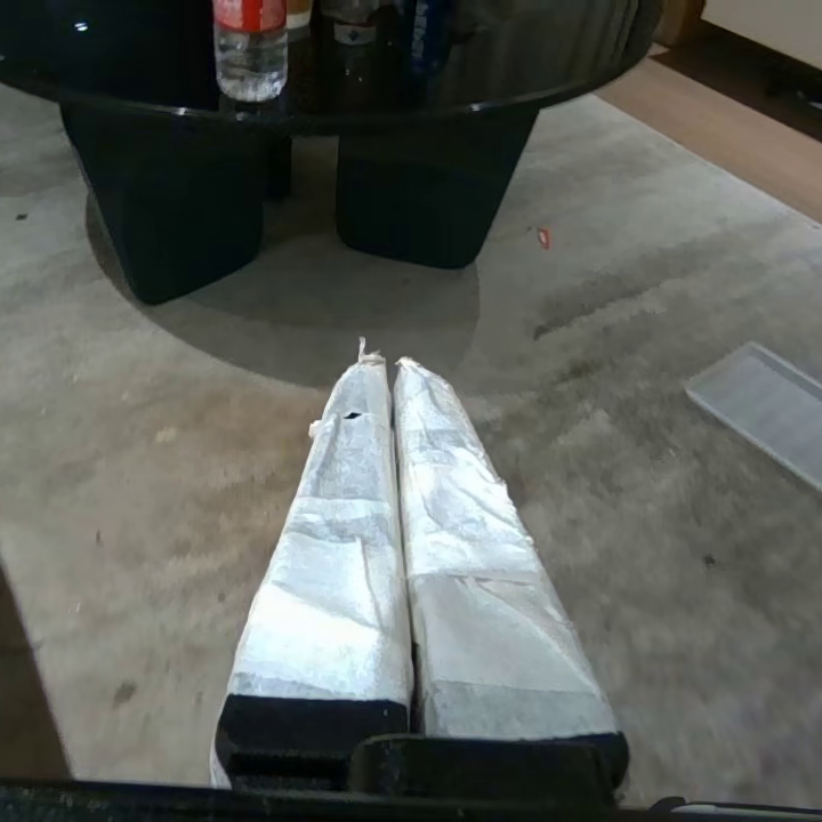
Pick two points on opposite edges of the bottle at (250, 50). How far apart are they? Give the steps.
Real size ≈ 6.3 cm
Opposite edges: (216, 51), (285, 50)
Size in the image = √((285 − 216)² + (51 − 50)²) = 69 px
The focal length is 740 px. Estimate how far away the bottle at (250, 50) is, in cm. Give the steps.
Distance from the camera = focal length × real size / size in the image = 740 × 6.3 / 69 = 67.6 cm
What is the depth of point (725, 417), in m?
1.034
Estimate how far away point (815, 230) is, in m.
1.388
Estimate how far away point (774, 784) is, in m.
0.710
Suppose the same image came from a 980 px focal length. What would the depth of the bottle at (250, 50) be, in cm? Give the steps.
Distance from the camera = focal length × real size / size in the image = 980 × 6.3 / 69 = 89.5 cm
